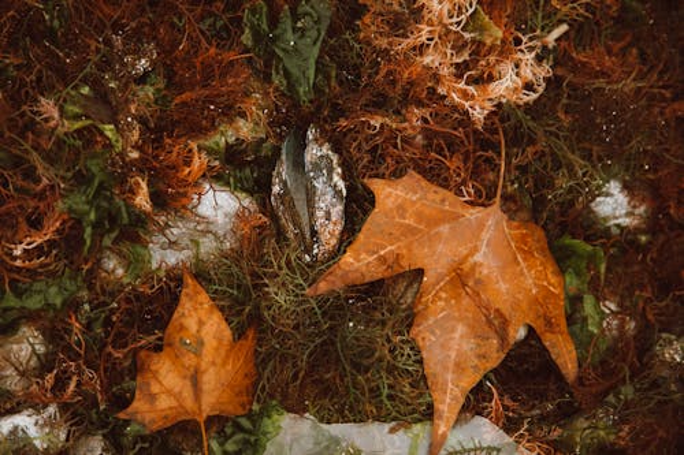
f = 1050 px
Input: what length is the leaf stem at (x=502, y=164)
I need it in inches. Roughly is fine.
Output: 2 inches
